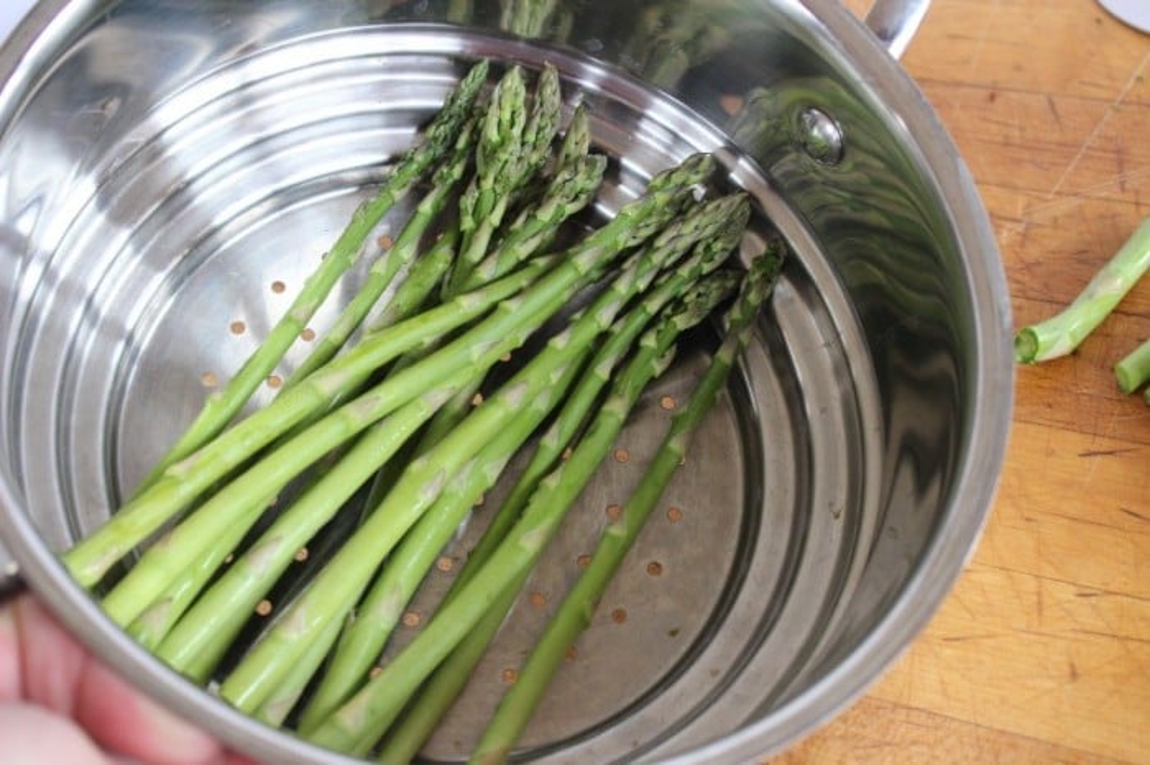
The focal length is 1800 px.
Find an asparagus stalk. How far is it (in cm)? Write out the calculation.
Location: (457, 457)
Opposite edges: (225, 693), (733, 196)
Size in pixels = √((733 - 225)² + (693 - 196)²) = 711 px
True size ≈ 15.9 cm
Depth = focal length · true size / size in pixels = 1800 · 15.9 / 711 = 40.3 cm
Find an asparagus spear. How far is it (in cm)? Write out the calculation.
Location: (398, 386)
Opposite edges: (68, 563), (713, 164)
Size in pixels = √((713 - 68)² + (563 - 164)²) = 758 px
True size ≈ 17.2 cm
Depth = focal length · true size / size in pixels = 1800 · 17.2 / 758 = 40.8 cm
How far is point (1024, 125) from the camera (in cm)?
49.3
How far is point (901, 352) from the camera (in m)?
0.443
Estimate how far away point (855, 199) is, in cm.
45.1
